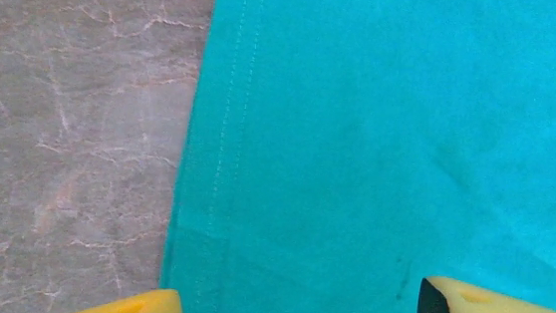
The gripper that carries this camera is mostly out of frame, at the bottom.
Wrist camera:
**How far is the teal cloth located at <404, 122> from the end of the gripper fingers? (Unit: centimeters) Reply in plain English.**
8.8 centimeters from the fingertips.

